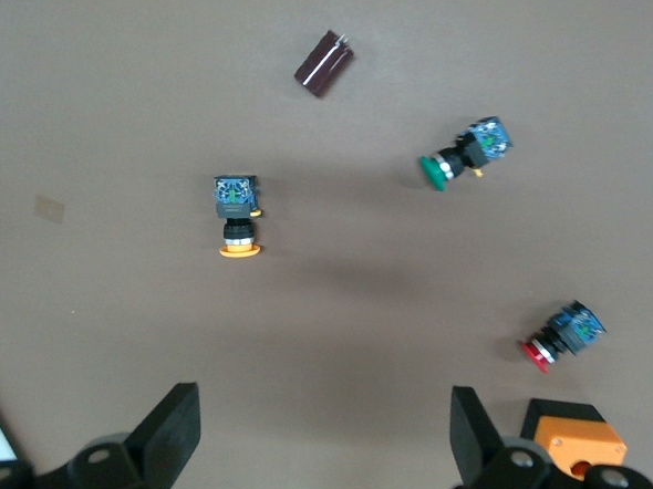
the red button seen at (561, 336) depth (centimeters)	44.0
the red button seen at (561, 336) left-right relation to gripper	right
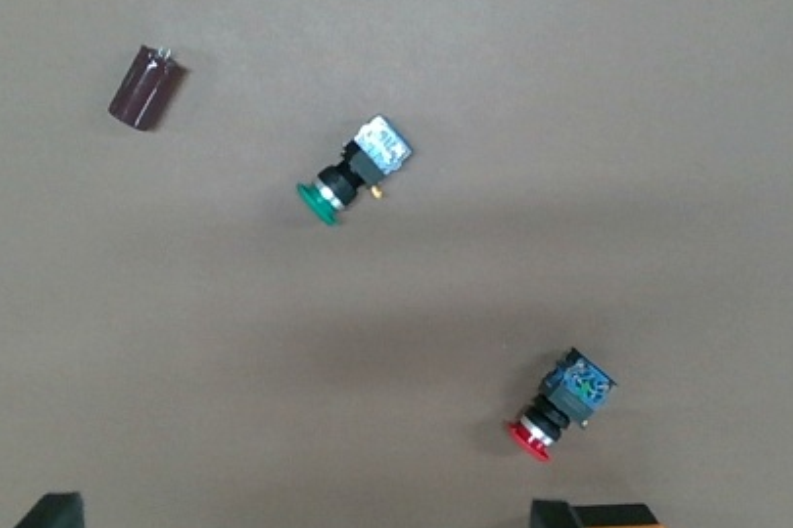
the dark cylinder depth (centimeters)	50.4
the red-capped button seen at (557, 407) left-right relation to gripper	right
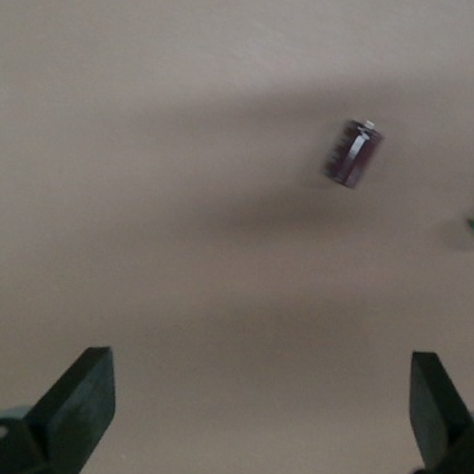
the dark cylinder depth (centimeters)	41.5
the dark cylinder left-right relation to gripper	right
